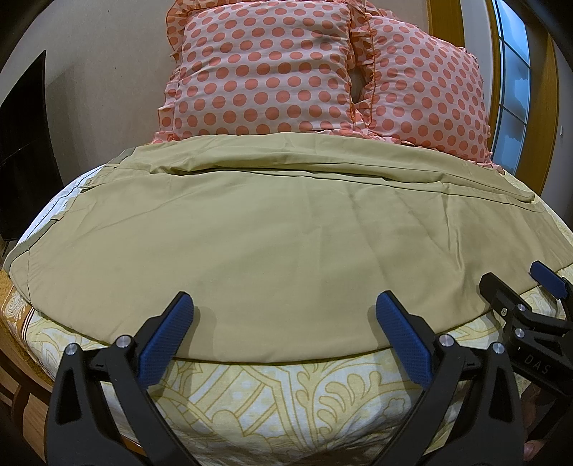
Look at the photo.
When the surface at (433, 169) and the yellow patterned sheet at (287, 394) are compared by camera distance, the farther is the surface at (433, 169).
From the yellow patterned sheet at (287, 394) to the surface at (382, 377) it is 4 cm.
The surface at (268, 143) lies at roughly 32 cm from the camera.
